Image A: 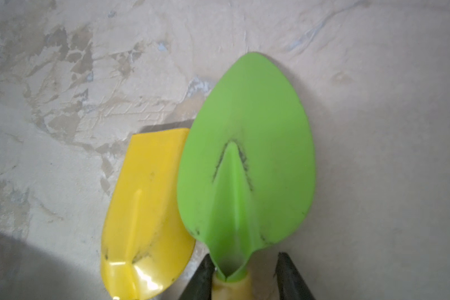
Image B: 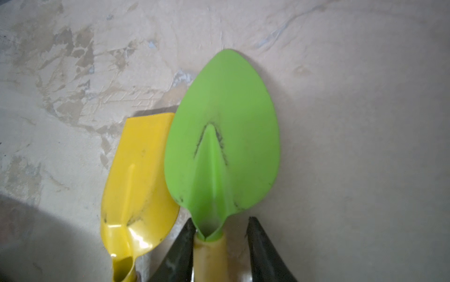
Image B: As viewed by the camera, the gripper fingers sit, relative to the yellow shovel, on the right.
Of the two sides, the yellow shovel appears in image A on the left.
